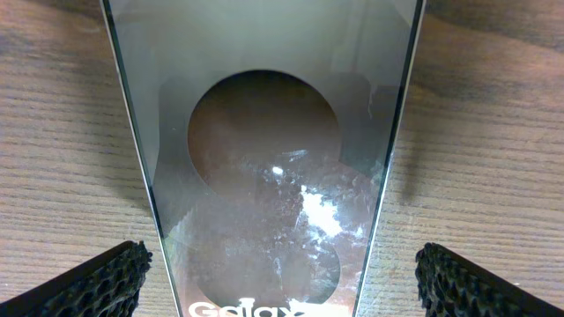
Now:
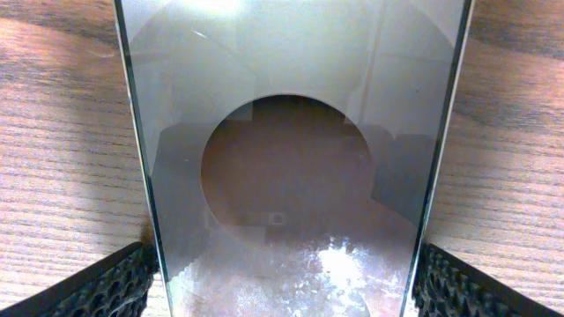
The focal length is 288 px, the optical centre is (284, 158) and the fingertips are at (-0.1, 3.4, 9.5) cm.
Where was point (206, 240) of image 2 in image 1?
[195, 199]
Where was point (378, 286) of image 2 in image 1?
[346, 236]
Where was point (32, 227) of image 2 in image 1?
[35, 191]
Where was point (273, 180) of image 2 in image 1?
[252, 146]
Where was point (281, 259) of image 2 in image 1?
[261, 215]
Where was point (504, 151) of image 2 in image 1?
[458, 120]
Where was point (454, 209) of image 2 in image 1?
[413, 170]
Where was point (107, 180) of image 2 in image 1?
[102, 147]
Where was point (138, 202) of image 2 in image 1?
[132, 167]
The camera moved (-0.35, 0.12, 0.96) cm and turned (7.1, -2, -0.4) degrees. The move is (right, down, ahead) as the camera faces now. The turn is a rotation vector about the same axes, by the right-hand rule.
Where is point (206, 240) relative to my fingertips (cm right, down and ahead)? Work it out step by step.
Same point in image 1: (195, 199)
Lens distortion: small
Corrected for the turn = (195, 199) rotated by (-7.1, 2, 0.4) degrees = (203, 235)
Parallax in y = 235 - 240 = -5 px, too small to triangulate
Depth by eye ≈ 8.1 cm
Right of the camera = (x - centre x) * depth / focal length = (206 - 284) * 8.1 / 288 = -2.2 cm
Down from the camera = (y - centre y) * depth / focal length = (240 - 158) * 8.1 / 288 = 2.3 cm
Offset = (right, down, depth) - fingertips = (-2.2, 2.3, 8.1) - (-0.1, 3.4, 9.5) = (-2.1, -1.1, -1.4) cm
Between the fingers? maybe
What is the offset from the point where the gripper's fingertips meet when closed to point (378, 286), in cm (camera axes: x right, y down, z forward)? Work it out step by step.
Same point in image 1: (346, 236)
Lens distortion: small
Corrected for the turn = (346, 236) rotated by (-7.1, 2, 0.4) degrees = (359, 277)
Parallax in x = 359 - 378 = -19 px
Pixels from centre = 359 - 284 = 75 px
Depth = (focal length * move right - pixels from centre * move ahead) / parallax = (288 * (-0.35) - 75 * 0.96) / (-19) = (-100.8 - 72) / (-19) = -172.8 / (-19) = 9.1 cm
Right of the camera = (x - centre x) * depth / focal length = (378 - 284) * 9.1 / 288 = 3.0 cm
Down from the camera = (y - centre y) * depth / focal length = (286 - 158) * 9.1 / 288 = 4.0 cm
Offset = (right, down, depth) - fingertips = (3.0, 4.0, 9.1) - (-0.1, 3.4, 9.5) = (3.1, 0.6, -0.4) cm
Between the fingers? maybe
